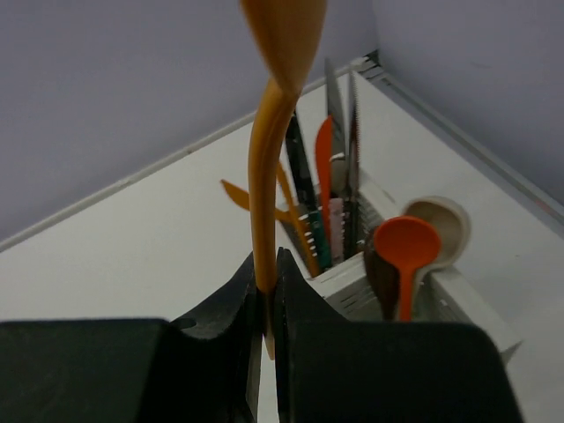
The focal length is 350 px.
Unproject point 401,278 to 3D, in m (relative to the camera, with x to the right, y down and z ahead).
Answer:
(0.082, 0.045, 0.241)

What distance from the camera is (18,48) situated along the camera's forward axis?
48.4 cm

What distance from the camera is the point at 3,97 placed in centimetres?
51.7

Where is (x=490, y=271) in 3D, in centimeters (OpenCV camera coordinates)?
(21.2, 5.9, 35.4)

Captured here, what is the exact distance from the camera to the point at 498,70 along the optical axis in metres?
0.409

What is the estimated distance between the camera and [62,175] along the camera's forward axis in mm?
635

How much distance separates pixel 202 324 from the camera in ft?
0.243

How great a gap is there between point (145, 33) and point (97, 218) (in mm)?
317

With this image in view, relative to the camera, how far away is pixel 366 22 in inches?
24.71

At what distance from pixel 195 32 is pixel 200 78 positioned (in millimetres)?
77

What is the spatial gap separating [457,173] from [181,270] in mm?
386

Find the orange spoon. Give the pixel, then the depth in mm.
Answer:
[265, 150], 82 mm

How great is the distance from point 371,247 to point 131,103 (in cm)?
51.5

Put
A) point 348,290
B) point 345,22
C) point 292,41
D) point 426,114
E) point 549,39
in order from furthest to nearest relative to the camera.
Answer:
point 345,22 → point 426,114 → point 549,39 → point 348,290 → point 292,41

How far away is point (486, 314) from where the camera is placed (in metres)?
0.213

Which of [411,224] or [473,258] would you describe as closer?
[411,224]

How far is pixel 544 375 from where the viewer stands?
290 mm

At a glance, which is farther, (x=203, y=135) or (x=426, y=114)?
(x=203, y=135)
